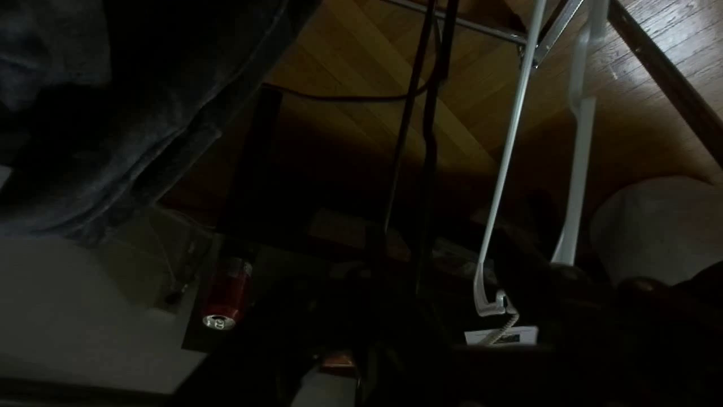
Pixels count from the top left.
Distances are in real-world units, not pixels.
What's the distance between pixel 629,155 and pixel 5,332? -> ~156.1 cm
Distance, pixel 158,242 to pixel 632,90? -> It's about 135.5 cm.
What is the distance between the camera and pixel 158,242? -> Approximately 126.4 cm.
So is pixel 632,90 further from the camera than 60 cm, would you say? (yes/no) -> yes
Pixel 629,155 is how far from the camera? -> Pixel 629,155 sits about 113.7 cm away.
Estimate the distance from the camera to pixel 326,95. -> Maybe 100.2 cm.
